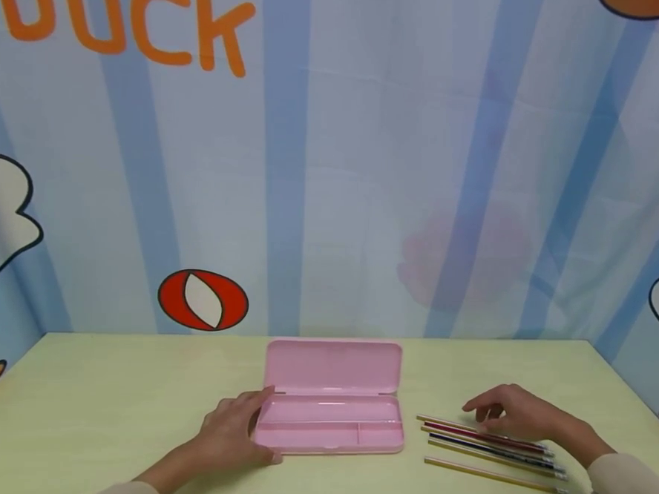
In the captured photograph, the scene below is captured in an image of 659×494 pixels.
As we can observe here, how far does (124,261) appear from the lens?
0.636 m

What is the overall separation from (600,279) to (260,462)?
0.648 metres

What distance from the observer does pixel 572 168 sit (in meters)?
0.565

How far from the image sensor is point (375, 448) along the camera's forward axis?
503 mm

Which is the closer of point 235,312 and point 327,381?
point 327,381

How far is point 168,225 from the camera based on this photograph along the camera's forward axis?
599 millimetres

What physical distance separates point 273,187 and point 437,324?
40.5cm

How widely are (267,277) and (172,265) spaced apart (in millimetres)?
144

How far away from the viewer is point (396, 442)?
0.511m

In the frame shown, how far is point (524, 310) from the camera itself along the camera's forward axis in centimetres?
69.7

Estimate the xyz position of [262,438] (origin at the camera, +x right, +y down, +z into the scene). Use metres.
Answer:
(-0.084, 0.273, 0.512)

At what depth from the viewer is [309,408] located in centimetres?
55.2

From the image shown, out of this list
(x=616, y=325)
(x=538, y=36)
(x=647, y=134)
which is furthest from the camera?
(x=616, y=325)

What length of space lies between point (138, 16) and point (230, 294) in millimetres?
424

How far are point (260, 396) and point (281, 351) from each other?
0.071 meters

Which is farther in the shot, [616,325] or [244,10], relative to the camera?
[616,325]

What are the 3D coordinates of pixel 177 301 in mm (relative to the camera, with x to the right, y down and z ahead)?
(-246, 100, 672)

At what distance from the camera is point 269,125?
1.703ft

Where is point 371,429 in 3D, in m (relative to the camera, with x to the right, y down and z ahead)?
(0.058, 0.277, 0.523)

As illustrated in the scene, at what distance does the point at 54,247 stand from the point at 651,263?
3.070ft

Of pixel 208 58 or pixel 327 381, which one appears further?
pixel 327 381

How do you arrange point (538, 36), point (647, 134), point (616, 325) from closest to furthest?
point (538, 36)
point (647, 134)
point (616, 325)

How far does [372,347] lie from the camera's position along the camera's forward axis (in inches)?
22.80
